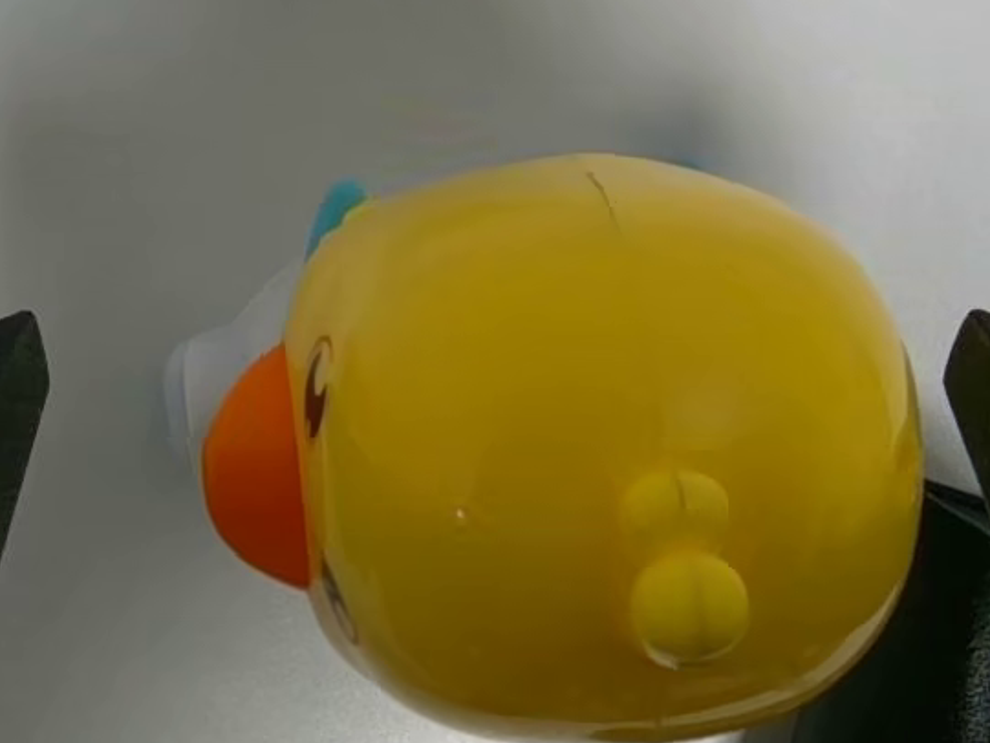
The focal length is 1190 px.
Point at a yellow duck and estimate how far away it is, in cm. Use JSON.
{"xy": [601, 451], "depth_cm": 8.0}
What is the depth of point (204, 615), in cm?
20.1
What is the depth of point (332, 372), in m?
0.093
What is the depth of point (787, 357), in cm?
8.2
